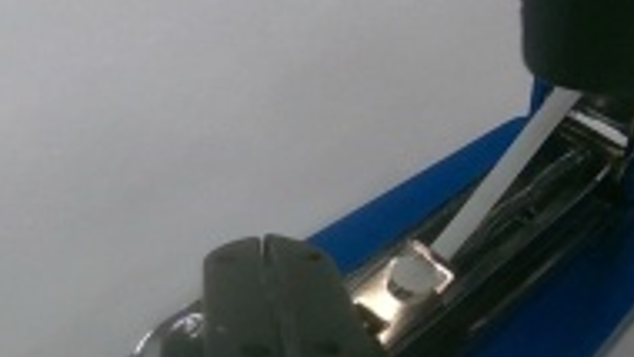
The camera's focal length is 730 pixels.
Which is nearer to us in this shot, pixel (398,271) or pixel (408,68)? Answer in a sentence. Of pixel (408,68) and pixel (398,271), the one nearer the lens is pixel (398,271).
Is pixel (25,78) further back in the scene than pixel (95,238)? Yes
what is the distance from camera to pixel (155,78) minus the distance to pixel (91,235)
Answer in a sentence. Depth-wise, pixel (155,78) exceeds pixel (91,235) by 4.3 centimetres.
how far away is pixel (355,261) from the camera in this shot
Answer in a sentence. Pixel (355,261) sits 13.5 centimetres from the camera.
